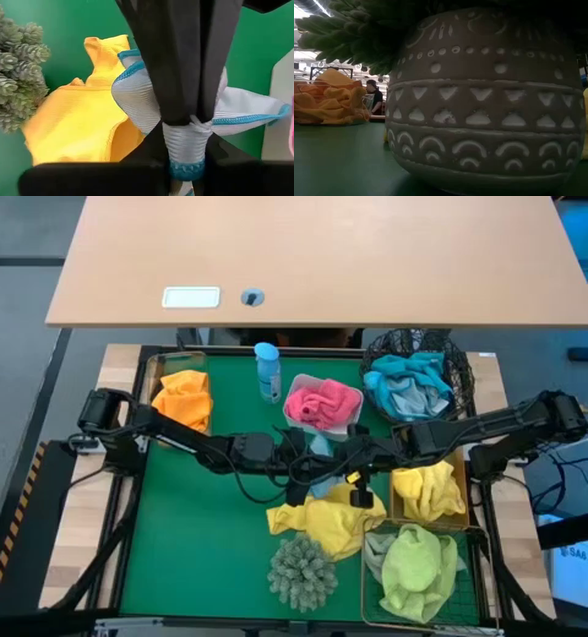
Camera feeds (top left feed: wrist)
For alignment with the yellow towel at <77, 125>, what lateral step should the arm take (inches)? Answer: left: 4.0 inches
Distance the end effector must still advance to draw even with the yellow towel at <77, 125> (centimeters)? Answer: 7.7 centimeters
